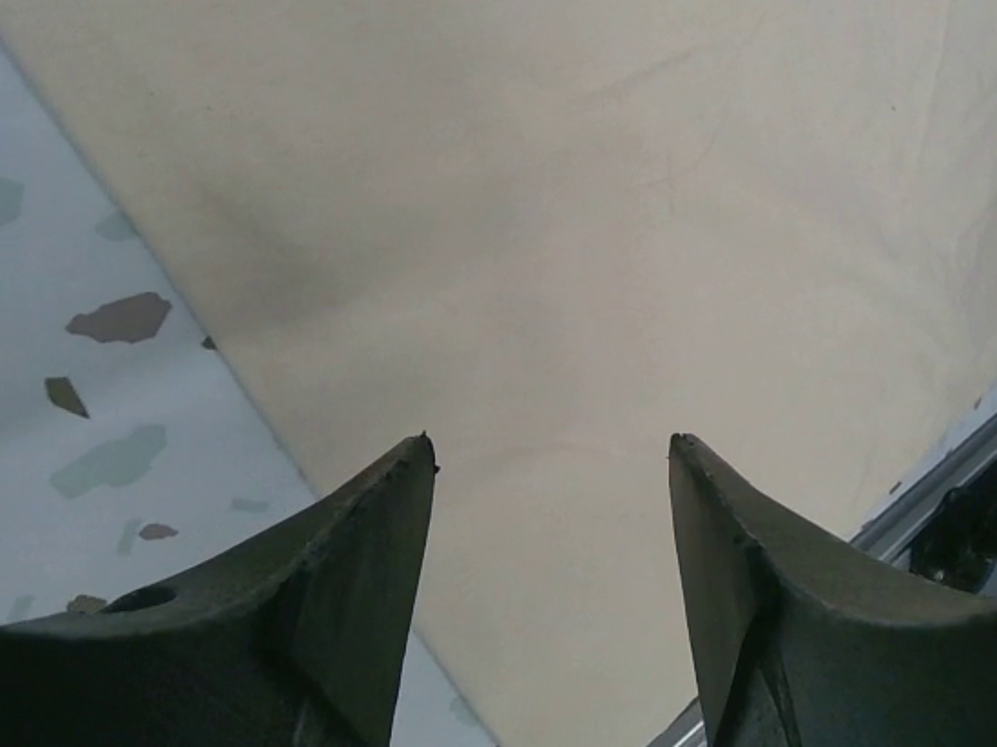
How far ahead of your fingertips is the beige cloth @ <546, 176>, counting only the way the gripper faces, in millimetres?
104
